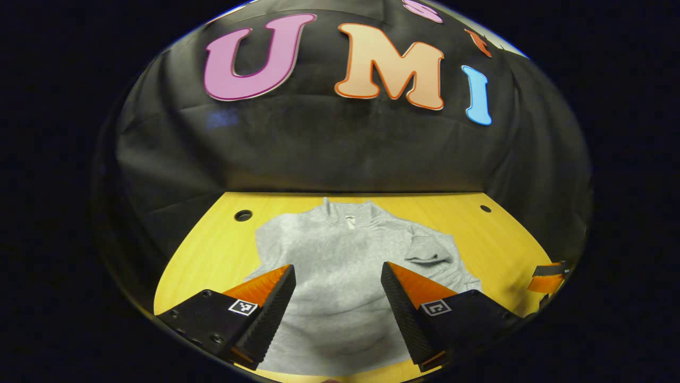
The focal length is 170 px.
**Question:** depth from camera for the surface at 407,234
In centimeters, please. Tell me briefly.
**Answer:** Somewhere near 33.1 centimeters.

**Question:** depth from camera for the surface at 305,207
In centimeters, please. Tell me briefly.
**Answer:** Somewhere near 47.8 centimeters.

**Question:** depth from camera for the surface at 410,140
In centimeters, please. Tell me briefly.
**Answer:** Somewhere near 46.1 centimeters.

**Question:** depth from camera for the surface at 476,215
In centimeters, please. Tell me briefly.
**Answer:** Somewhere near 46.5 centimeters.

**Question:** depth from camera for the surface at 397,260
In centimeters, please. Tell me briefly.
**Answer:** Somewhere near 28.0 centimeters.

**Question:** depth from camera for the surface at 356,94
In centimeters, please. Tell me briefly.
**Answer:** Somewhere near 35.9 centimeters.

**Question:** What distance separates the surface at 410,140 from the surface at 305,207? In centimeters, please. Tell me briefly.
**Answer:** It's about 38.8 centimeters.

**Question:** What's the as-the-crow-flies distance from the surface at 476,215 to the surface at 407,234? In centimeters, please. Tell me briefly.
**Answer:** About 37.6 centimeters, straight-line.

